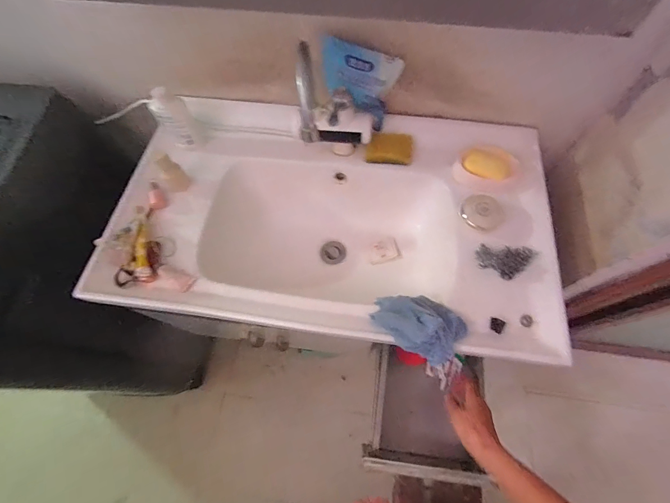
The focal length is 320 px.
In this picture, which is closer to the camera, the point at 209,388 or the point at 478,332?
the point at 478,332

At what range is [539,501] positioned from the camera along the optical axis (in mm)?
380

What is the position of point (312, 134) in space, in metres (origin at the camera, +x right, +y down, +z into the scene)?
(-0.031, -0.166, 0.450)

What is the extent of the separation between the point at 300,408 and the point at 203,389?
36.3 centimetres

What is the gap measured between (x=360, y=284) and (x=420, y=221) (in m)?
0.19

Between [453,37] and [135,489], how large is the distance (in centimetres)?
170.5

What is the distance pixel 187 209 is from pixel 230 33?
1.097 ft

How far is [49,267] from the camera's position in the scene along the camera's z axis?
26.27 inches

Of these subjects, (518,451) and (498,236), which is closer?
(498,236)

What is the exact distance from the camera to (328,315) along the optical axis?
1.849 ft

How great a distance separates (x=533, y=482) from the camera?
0.40m

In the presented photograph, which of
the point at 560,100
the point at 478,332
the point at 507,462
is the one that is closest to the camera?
the point at 507,462

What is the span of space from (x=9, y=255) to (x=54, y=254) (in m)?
0.08

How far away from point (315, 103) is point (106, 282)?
481 millimetres

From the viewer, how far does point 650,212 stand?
1.479 feet

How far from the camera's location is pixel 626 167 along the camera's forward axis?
0.50m

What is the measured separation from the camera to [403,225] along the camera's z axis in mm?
697

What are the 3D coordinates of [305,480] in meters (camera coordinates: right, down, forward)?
(-0.095, 0.765, 1.114)

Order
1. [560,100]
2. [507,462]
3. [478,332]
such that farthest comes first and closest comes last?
[560,100] → [478,332] → [507,462]

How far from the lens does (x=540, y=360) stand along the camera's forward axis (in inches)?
19.02

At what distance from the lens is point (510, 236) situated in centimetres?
57.9

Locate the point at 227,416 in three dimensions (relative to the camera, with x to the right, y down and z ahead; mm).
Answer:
(-387, 597, 1215)

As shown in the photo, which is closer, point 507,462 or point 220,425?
point 507,462
